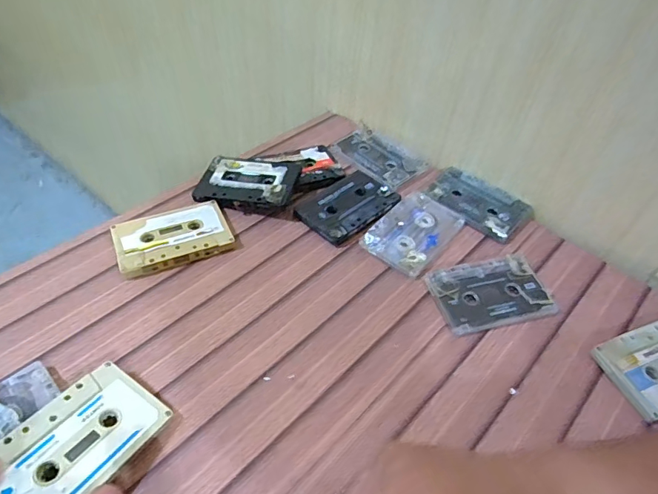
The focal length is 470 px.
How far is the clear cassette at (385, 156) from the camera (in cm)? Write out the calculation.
Edges: (330, 147), (427, 168)
Actual size ≈ 11.5 cm
Size in the image = sqrt((427 - 330)^2 + (168 - 147)^2) = 99 px
Distance = focal length * actual size / size in the image = 470 * 11.5 / 99 = 54.6 cm
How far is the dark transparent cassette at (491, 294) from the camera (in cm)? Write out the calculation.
Edges: (437, 307), (542, 282)
Actual size ≈ 9.4 cm
Size in the image = sqrt((542 - 437)^2 + (307 - 282)^2) = 108 px
Distance = focal length * actual size / size in the image = 470 * 9.4 / 108 = 40.9 cm
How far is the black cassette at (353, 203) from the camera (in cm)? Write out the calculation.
Edges: (294, 213), (400, 195)
Actual size ≈ 11.1 cm
Size in the image = sqrt((400 - 294)^2 + (213 - 195)^2) = 108 px
Distance = focal length * actual size / size in the image = 470 * 11.1 / 108 = 48.3 cm
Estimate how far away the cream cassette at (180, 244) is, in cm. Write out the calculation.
Edges: (115, 253), (230, 224)
Actual size ≈ 10.9 cm
Size in the image = sqrt((230 - 115)^2 + (253 - 224)^2) = 119 px
Distance = focal length * actual size / size in the image = 470 * 10.9 / 119 = 43.1 cm
